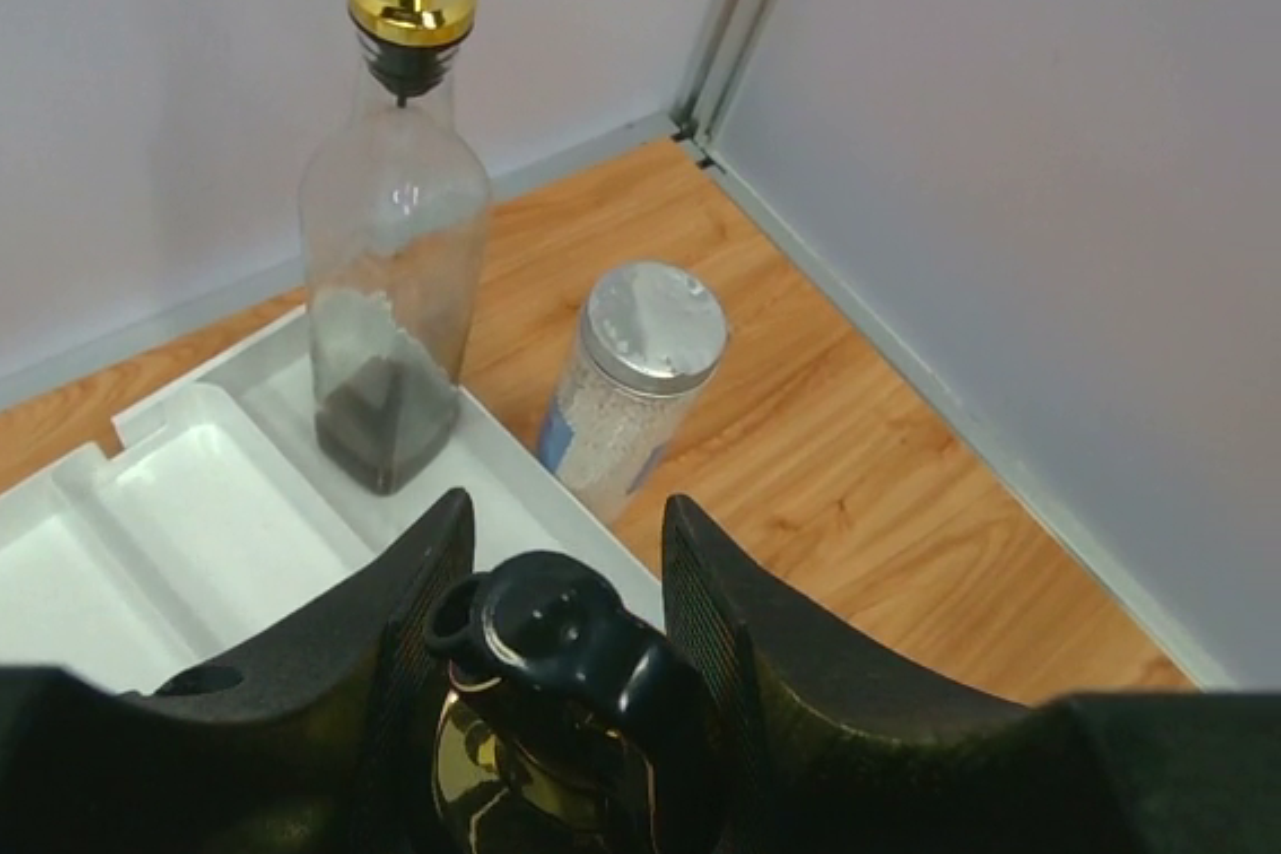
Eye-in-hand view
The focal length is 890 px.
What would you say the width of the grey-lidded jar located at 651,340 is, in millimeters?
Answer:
52 millimeters or so.
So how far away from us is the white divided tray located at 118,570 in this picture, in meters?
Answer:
About 0.390 meters from the camera.
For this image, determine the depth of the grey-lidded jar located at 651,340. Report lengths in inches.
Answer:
13.3 inches or so.
